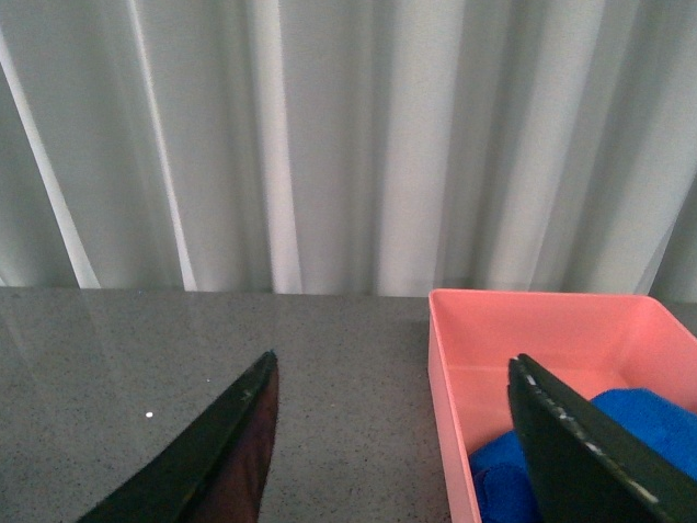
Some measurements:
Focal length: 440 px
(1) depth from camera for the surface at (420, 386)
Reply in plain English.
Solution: Measured from the camera, the surface at (420, 386) is 486 mm away.
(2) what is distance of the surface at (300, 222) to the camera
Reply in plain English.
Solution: The distance from the camera to the surface at (300, 222) is 601 mm.
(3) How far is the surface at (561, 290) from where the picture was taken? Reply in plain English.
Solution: The estimated depth of the surface at (561, 290) from the camera is 692 mm.
